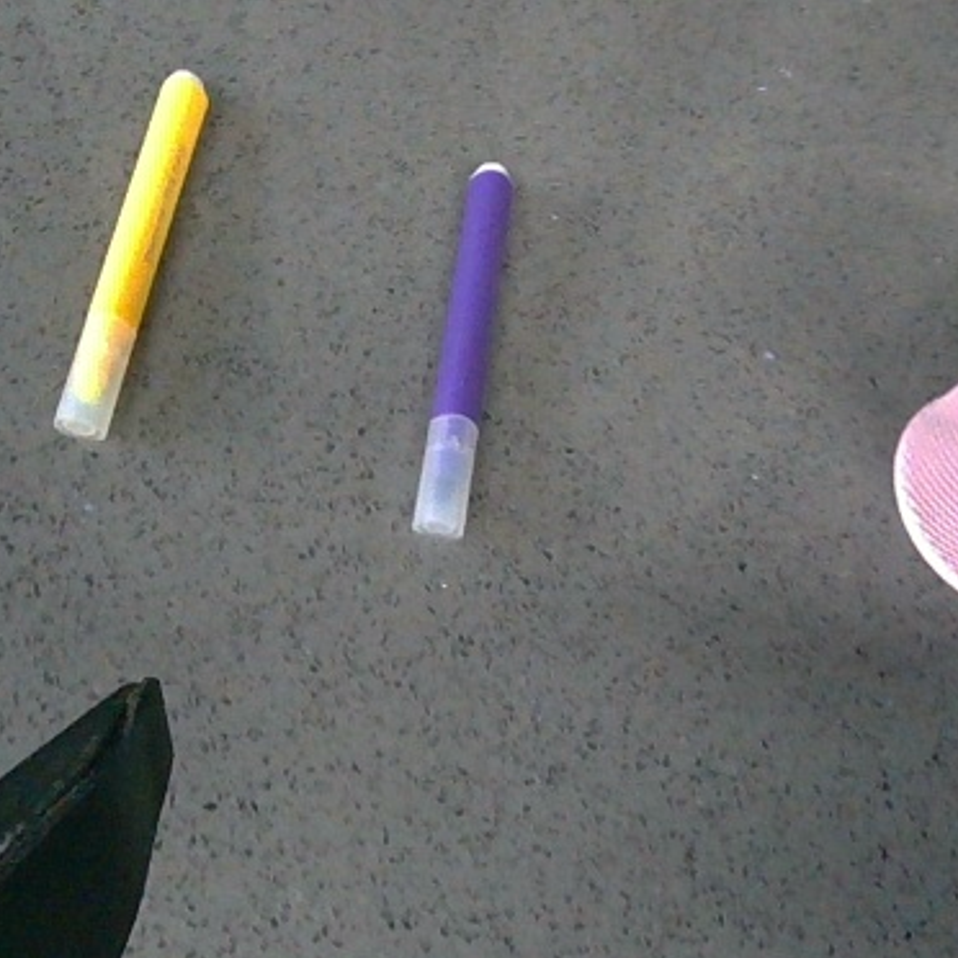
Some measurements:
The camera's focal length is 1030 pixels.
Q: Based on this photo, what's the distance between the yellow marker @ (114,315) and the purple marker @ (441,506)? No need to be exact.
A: 11 centimeters
